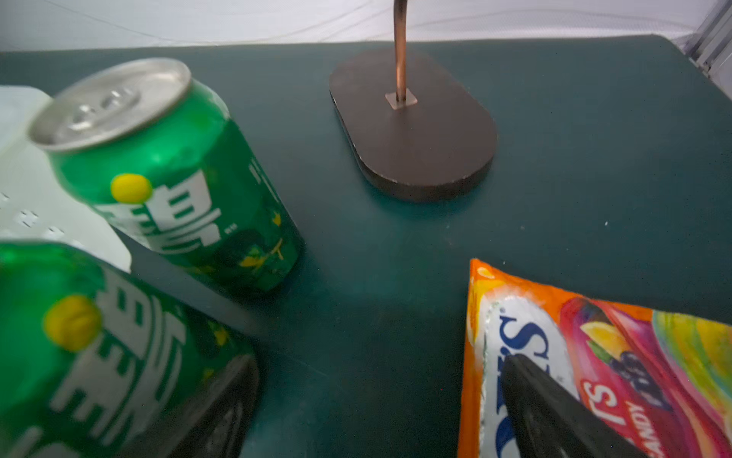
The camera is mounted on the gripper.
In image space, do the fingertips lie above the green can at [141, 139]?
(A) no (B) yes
A

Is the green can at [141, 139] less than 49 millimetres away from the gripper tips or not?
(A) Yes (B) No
B

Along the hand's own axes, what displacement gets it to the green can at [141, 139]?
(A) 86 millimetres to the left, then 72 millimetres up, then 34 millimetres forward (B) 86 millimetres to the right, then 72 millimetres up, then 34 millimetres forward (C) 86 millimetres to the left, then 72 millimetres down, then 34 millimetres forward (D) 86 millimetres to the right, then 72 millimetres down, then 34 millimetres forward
A

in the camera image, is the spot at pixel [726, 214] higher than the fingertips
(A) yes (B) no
A

